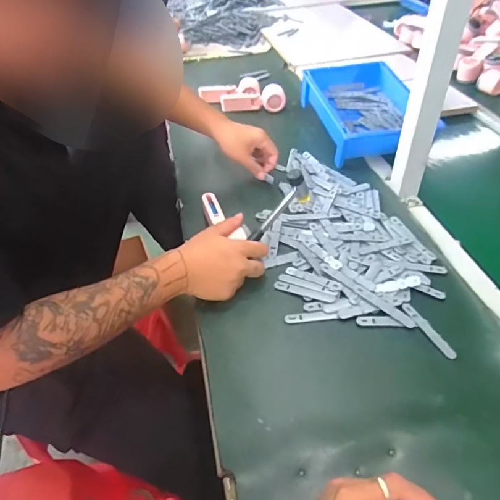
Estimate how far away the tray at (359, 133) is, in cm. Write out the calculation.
Edge pixels: (299, 101), (408, 101)
Real size ≈ 24.7 cm
Apparent size = 408 − 299 = 109 px
Focal length ≈ 400 px
Distance = focal length × real size / apparent size = 400 × 24.7 / 109 = 90.6 cm
